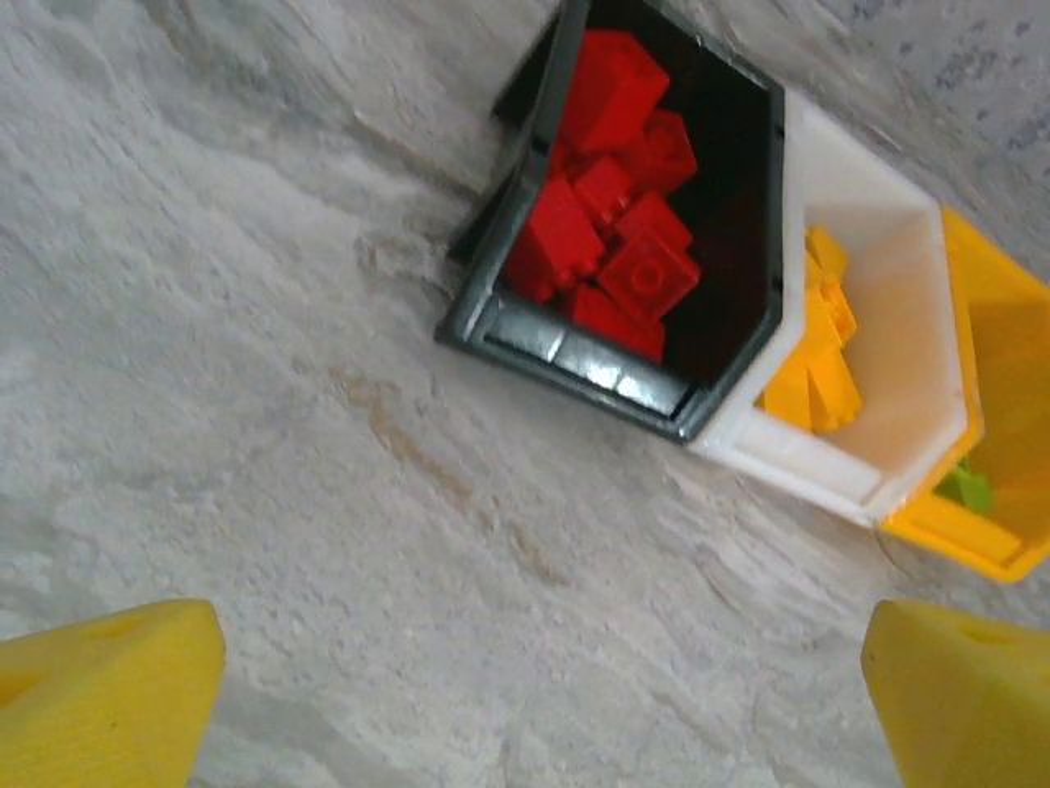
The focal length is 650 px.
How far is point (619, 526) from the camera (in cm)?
28.1
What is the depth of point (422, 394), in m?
0.256
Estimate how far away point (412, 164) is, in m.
0.288
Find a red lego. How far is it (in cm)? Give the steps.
Location: (617, 89)
Opposite edges: (603, 150), (632, 37)
Size in the image = √((632 - 603)² + (150 - 37)²) = 117 px
Actual size ≈ 5.0 cm
Depth = focal length × actual size / size in the image = 650 × 5.0 / 117 = 27.8 cm
